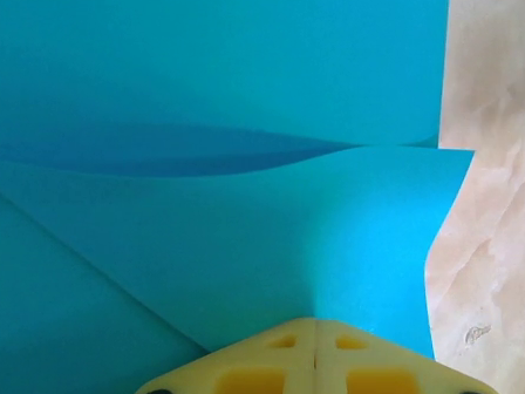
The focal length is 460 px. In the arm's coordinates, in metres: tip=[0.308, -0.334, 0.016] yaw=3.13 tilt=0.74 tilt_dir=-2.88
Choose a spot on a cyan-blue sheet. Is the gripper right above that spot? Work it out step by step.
Cyan-blue sheet: pixel (193, 76)
Spot straight below the gripper: (310, 338)
Error right in the image ≈ -0.022 m
Error up in the image ≈ 0.054 m
Image right, in the arm's axes = (cos(yaw), sin(yaw)) = (cos(3.13), sin(3.13)) = (-1.000, 0.012)
Image up, in the arm's axes = (-sin(yaw), cos(yaw)) = (-0.012, -1.000)
Move = error right × image right + error up × image up = -0.022 × (-1.000, 0.012) + 0.054 × (-0.012, -1.000) = (0.021, -0.054) m
Target = tip + move = (0.308, -0.334) + (0.021, -0.054) = (0.329, -0.388) m
Distance to move = √(0.021² + (-0.054)²) = 0.058 m
Lined up (within 0.02 m)? 0.058 ≥ 0.02, so no
